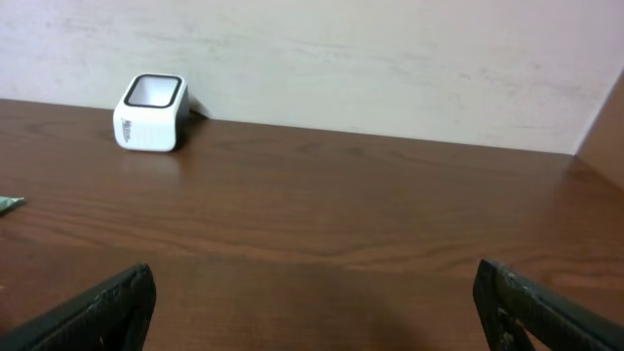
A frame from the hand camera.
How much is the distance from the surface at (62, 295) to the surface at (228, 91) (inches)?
16.3 inches
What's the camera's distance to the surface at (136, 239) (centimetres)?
32.6 centimetres
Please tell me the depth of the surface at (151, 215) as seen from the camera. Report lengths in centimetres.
35.8 centimetres
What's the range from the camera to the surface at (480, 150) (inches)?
24.1 inches
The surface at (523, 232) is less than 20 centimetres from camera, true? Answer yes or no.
No
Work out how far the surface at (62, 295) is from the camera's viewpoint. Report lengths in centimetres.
26.3 centimetres
